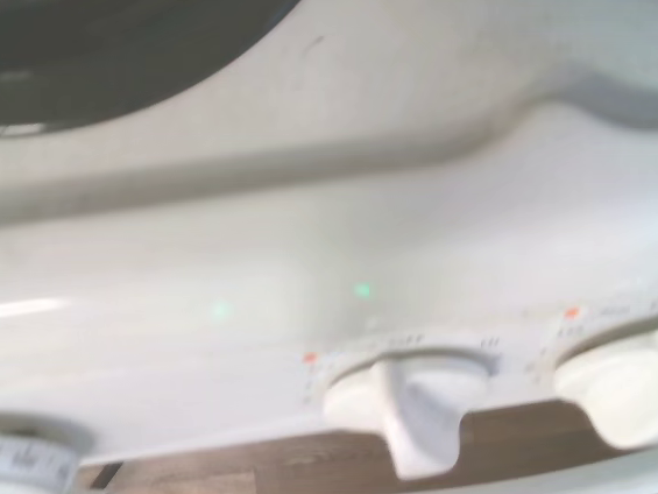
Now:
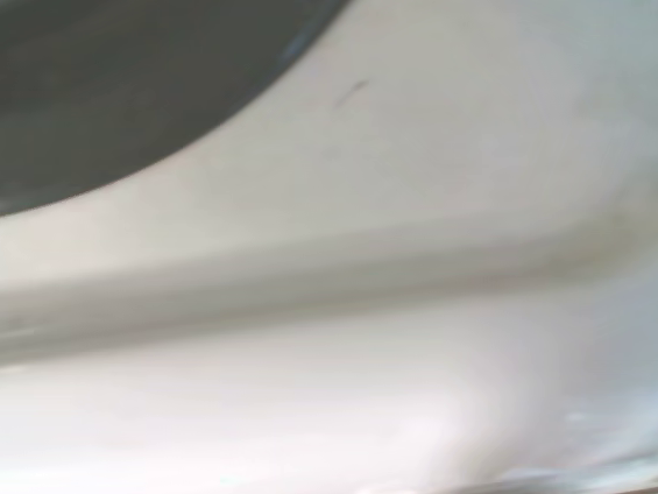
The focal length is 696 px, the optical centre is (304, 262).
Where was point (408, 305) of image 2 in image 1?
[344, 181]
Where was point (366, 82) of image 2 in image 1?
[322, 40]
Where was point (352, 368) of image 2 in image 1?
[306, 222]
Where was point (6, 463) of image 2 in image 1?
[80, 280]
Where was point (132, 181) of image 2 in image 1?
[164, 106]
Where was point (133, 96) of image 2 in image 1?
[165, 48]
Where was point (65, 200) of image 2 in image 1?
[120, 118]
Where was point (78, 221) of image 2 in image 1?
[128, 132]
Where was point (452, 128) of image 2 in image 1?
[381, 71]
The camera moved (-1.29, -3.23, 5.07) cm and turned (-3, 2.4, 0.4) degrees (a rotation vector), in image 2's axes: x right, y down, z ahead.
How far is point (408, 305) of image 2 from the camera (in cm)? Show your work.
Same point in image 1: (344, 181)
Lens distortion: small
Without the rotation = (344, 181) rotated by (3, -2.4, -0.4) degrees = (314, 144)
Disparity in y = 144 − 305 = -161 px
Pixels from centre = 144 − 262 = -118 px
Depth = (focal length × move down − pixels from centre × move ahead) ÷ disparity = (696 × (-3.23) − (-118) × 5.07) ÷ (-161) = (-2248.08 − (-598.26)) ÷ (-161) = -1649.82 ÷ (-161) = 10.2 cm
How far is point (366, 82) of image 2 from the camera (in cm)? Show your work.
Same point in image 1: (322, 40)
Lens distortion: small
Without the rotation = (322, 40) rotated by (3, -2.4, -0.4) degrees = (291, -1)
Disparity in y = -1 − 82 = -83 px
Pixels from centre = -1 − 262 = -263 px
Depth = (focal length × move down − pixels from centre × move ahead) ÷ disparity = (696 × (-3.23) − (-263) × 5.07) ÷ (-83) = (-2248.08 − (-1333.41)) ÷ (-83) = -914.67 ÷ (-83) = 11.0 cm
